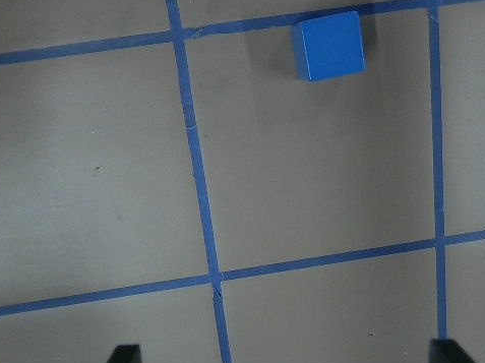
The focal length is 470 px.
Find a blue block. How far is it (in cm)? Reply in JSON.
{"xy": [327, 42], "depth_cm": 39.5}
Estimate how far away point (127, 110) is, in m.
0.439
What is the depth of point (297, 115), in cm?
45.3
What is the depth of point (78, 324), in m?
0.486
